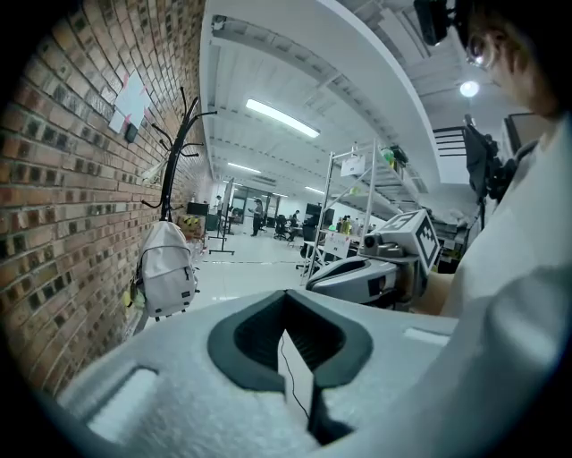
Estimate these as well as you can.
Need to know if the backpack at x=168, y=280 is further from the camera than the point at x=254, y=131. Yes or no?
No.
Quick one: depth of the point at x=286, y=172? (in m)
~4.6 metres.
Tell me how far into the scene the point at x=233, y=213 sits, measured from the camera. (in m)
~4.5 metres.
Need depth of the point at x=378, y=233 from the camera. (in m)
~0.2 metres.
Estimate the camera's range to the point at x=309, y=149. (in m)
~3.2 metres.
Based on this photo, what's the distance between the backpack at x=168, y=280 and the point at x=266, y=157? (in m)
~4.4 metres.
